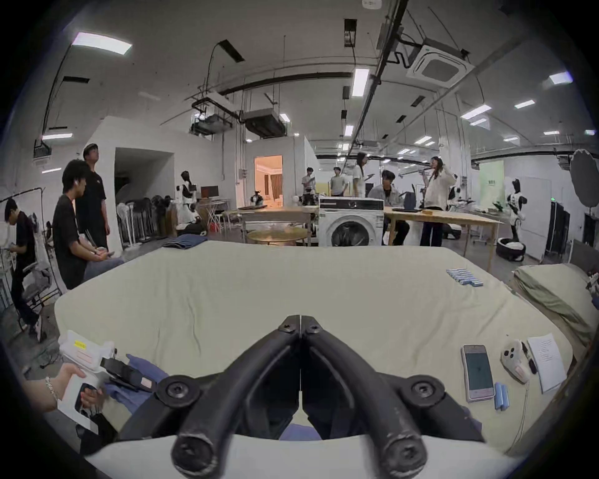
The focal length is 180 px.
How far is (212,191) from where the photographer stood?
521.3 centimetres

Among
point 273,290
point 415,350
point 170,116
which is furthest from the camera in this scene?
point 170,116

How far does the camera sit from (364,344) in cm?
35.1

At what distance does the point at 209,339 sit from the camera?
1.170 feet

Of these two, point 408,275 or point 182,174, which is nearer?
point 408,275

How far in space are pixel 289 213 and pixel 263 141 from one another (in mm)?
5801

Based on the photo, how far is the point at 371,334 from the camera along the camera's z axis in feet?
1.25

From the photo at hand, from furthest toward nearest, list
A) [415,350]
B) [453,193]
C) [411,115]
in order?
[411,115], [453,193], [415,350]

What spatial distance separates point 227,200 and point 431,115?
29.422 ft

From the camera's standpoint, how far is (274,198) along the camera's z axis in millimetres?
6823

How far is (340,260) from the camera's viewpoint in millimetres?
875

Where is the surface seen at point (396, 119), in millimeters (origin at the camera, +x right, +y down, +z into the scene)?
(5197, -6421, 7106)

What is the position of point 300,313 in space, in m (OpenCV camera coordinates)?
(0.003, 0.210, 0.479)

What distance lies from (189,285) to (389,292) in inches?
29.15

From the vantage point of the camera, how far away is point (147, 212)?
364.3cm

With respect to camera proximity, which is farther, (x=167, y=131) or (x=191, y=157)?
(x=191, y=157)

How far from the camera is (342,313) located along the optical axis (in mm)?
472

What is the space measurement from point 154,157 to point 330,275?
19.092 ft

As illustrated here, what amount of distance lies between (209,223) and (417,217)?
15.753 ft

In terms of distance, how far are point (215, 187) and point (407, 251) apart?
5897 mm

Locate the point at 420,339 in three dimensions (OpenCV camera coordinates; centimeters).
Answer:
(30.0, 24.9, 32.7)

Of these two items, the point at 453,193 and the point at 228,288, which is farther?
the point at 453,193

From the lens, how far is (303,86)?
5.22 metres
